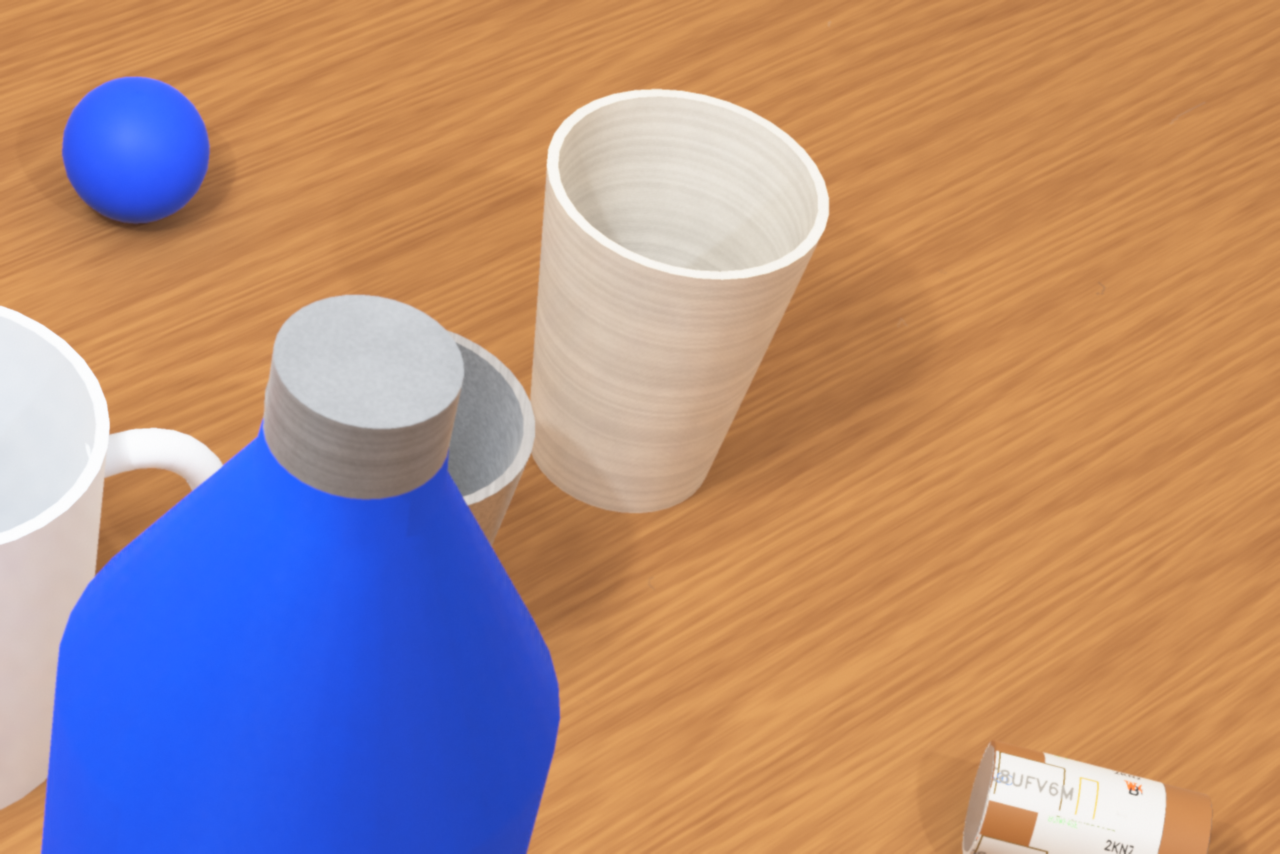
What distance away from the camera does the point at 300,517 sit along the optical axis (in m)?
0.476

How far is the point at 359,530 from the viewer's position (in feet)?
1.562

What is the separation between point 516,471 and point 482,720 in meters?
0.274

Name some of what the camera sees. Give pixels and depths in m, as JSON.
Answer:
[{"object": "ball", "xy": [135, 149], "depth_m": 0.913}, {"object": "cup", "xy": [649, 326], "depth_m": 0.832}]

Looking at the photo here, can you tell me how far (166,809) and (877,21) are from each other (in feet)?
2.167

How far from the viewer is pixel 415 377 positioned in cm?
47.1

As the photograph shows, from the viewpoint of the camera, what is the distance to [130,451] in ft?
2.469

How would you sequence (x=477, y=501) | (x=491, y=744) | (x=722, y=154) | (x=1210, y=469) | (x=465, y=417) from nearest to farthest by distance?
(x=491, y=744), (x=477, y=501), (x=465, y=417), (x=722, y=154), (x=1210, y=469)

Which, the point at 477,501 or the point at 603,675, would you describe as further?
the point at 603,675

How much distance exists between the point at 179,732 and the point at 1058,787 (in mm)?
372

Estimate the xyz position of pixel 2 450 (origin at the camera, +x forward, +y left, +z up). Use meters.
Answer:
(0.789, 0.167, -0.006)

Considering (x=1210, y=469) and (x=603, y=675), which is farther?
(x=1210, y=469)

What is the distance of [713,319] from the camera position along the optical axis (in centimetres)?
83.0

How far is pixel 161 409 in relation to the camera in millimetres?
890

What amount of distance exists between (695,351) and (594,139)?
73mm

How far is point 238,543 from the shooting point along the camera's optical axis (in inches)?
19.05

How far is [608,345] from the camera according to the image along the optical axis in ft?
2.766

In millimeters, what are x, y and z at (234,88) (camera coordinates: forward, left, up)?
(1001, 135, 113)
